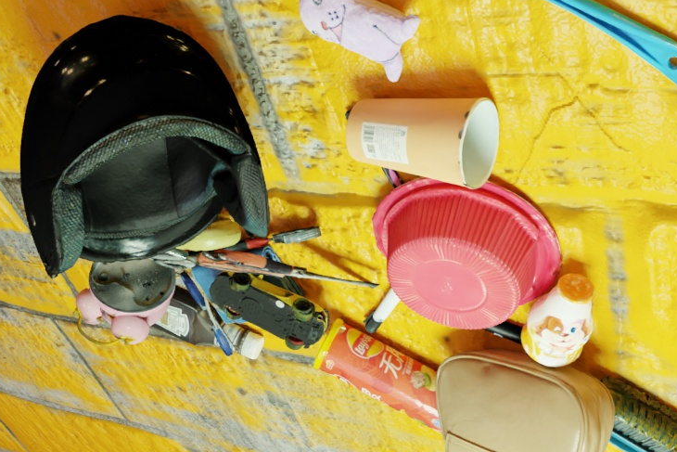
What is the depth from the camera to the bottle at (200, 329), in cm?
123.5
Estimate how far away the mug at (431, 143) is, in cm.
76.6
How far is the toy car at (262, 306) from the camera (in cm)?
105.5
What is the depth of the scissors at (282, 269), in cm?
97.4
